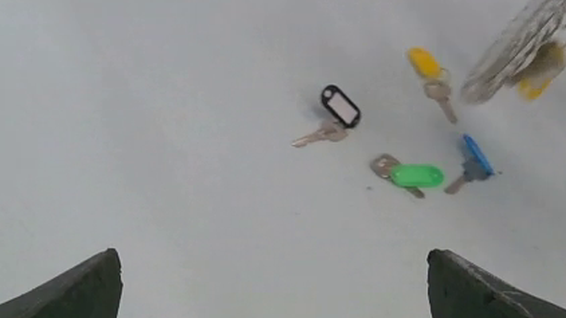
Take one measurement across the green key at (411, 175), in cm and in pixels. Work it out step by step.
Real span ≈ 4.8 cm
Edges: (390, 175), (443, 175)
Span in pixels = 443 - 390 = 53 px
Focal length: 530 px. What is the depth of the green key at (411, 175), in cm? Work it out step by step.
Depth = focal length · real span / span in pixels = 530 · 4.8 / 53 = 48.0 cm
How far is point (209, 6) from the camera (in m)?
0.556
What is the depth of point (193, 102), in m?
0.485
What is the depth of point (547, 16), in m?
0.370
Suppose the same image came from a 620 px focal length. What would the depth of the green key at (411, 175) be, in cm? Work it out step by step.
Depth = focal length · real span / span in pixels = 620 · 4.8 / 53 = 56.2 cm
